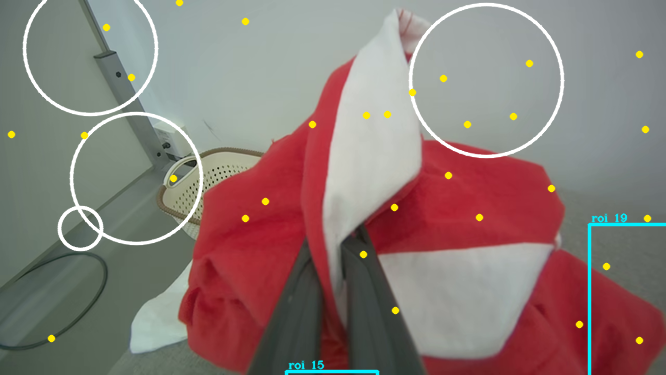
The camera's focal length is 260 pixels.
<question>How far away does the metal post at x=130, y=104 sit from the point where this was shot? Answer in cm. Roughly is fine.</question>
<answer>59</answer>
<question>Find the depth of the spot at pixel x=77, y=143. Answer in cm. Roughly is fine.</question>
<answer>51</answer>
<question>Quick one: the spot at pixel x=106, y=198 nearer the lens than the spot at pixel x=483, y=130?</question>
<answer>nope</answer>
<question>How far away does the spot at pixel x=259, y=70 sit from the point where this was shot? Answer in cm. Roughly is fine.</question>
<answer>49</answer>
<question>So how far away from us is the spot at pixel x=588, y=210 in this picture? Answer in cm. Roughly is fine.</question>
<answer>21</answer>
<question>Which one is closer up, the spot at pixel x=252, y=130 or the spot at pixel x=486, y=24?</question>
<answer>spot at pixel x=486, y=24</answer>
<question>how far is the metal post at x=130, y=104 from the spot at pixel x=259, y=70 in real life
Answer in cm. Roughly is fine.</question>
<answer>35</answer>
